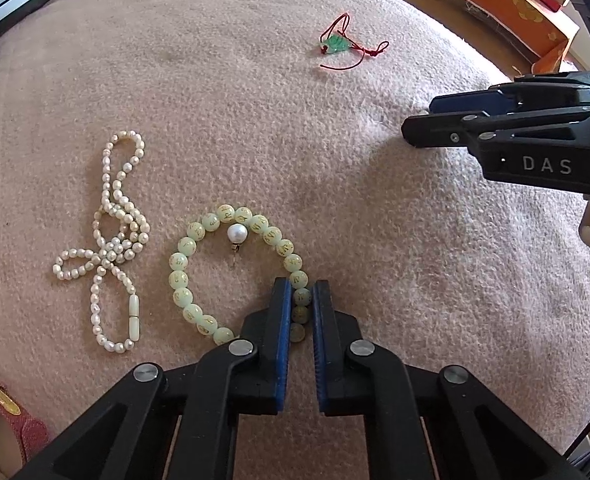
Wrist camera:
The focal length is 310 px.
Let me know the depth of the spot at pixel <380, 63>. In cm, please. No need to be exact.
19cm

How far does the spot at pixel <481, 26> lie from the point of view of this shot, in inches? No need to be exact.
40in

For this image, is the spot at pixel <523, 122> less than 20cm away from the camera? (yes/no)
yes

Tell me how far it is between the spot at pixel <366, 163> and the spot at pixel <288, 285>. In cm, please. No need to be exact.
8cm

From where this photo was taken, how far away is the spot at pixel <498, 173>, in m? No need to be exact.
0.10m

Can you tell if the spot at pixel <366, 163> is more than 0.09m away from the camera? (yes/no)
yes

